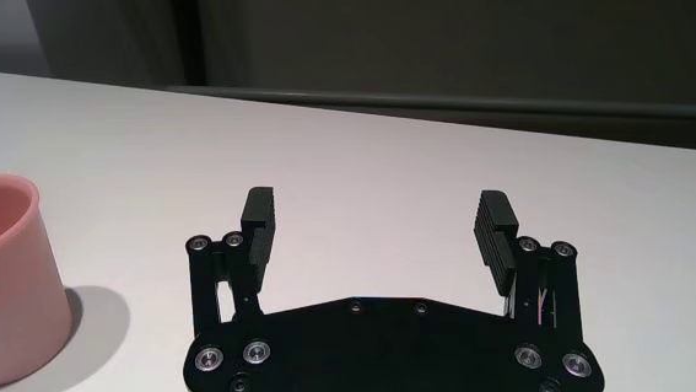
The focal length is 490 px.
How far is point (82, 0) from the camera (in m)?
0.691
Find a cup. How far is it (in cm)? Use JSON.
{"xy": [10, 312], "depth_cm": 22.0}
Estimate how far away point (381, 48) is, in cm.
94.2
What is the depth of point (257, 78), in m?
1.009
